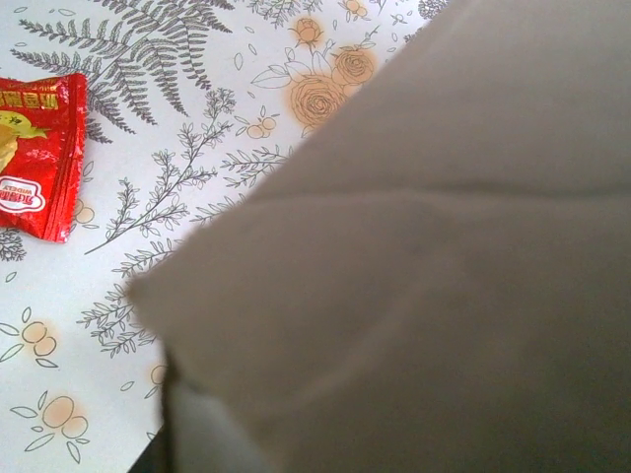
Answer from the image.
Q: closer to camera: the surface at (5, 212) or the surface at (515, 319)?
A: The surface at (515, 319).
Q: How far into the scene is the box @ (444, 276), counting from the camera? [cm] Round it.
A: 15 cm.
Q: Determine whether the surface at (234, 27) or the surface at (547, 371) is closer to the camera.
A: The surface at (547, 371).
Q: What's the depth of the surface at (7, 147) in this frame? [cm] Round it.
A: 18 cm.
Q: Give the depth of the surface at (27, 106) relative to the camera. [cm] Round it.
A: 19 cm.
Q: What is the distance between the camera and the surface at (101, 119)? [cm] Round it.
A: 21 cm.
